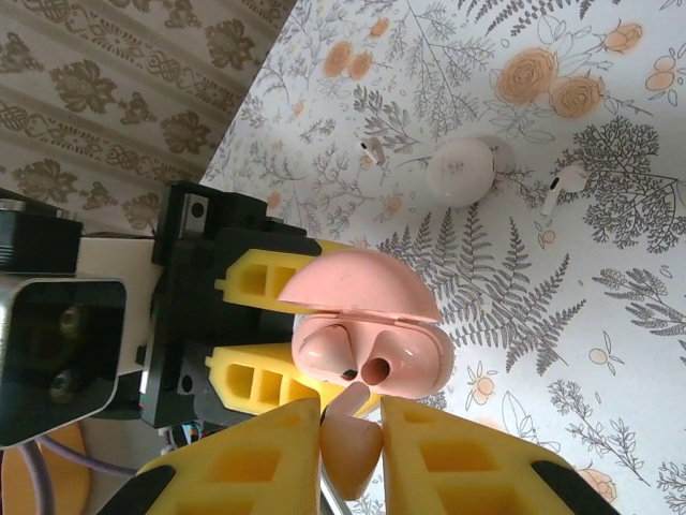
Figure out whether the spot at pixel column 75, row 232 or the spot at pixel column 601, row 380 is nearer the camera.
the spot at pixel column 75, row 232
So how far away from us is the spot at pixel column 257, row 418 in this picture in centimeters?
7.9 centimeters
So how far is the spot at pixel column 247, row 309 from the spot at pixel column 601, row 380 in centimeters?
18.8 centimeters
How much distance lies between the spot at pixel column 42, row 383 and the spot at pixel column 257, row 418, point to point in centimeters?
6.8 centimeters
Is the spot at pixel column 401, row 355 less than 9.2 centimeters away from where the picture was taken? (Y/N)
N
